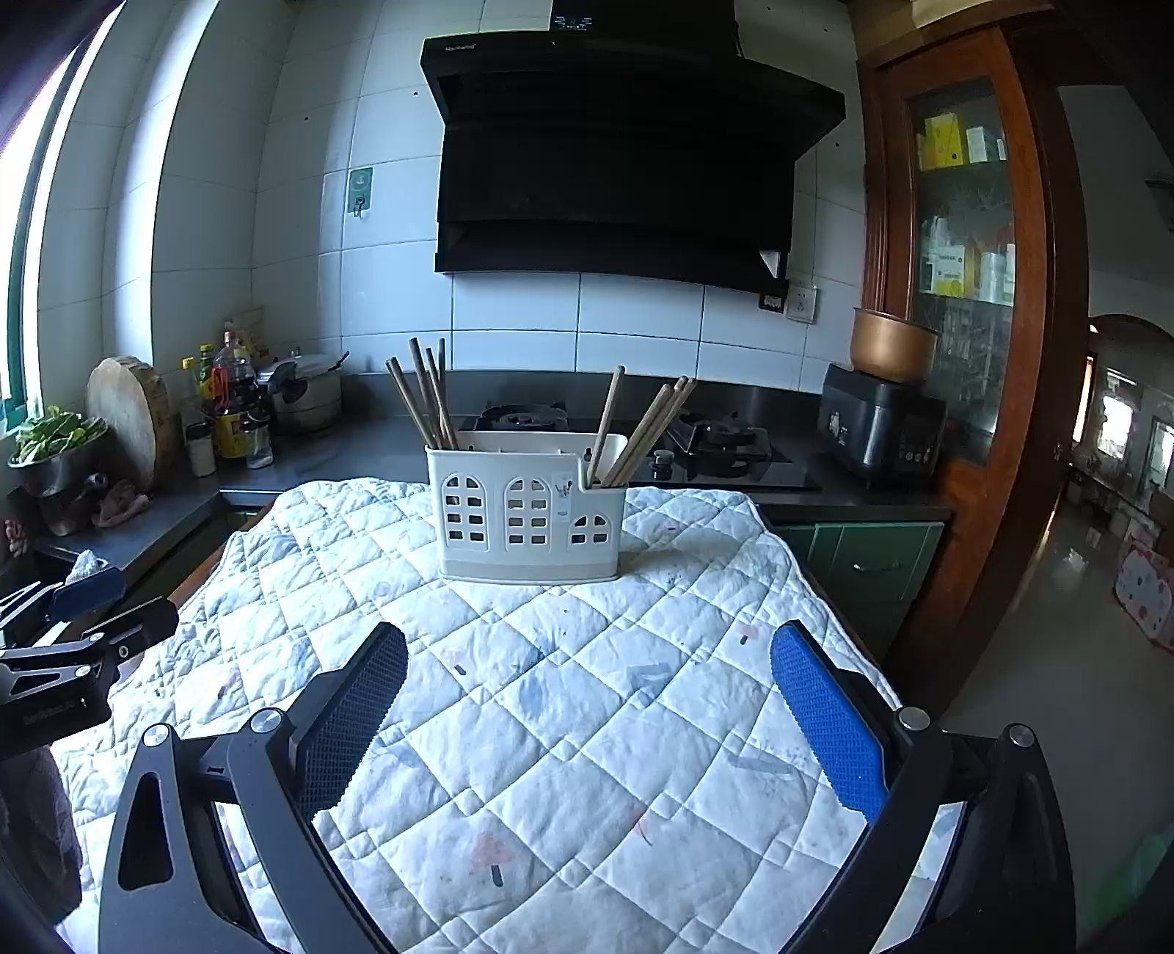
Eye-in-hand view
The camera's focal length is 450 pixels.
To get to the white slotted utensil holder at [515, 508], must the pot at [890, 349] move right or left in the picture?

left

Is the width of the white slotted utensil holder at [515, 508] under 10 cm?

no

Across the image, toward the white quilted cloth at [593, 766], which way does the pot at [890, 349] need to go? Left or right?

left

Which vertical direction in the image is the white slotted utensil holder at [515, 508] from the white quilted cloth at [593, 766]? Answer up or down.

up

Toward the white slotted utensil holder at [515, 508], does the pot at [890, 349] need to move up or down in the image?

down

